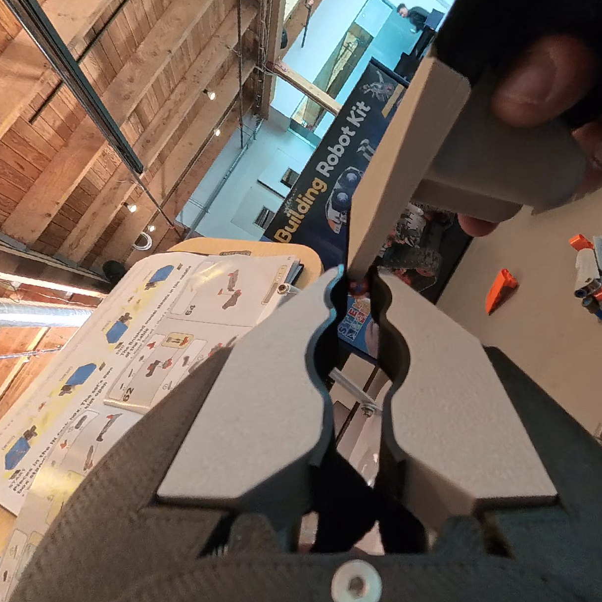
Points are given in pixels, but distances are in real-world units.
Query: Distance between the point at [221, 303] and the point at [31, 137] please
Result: 4.601 m
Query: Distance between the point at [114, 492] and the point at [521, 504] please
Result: 0.065 m
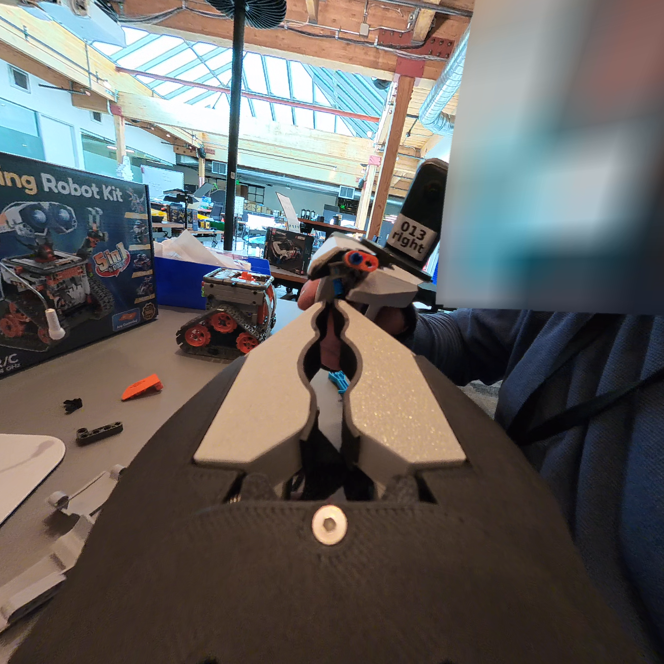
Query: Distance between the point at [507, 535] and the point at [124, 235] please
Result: 0.534 m
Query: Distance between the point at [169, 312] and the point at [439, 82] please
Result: 4.085 m
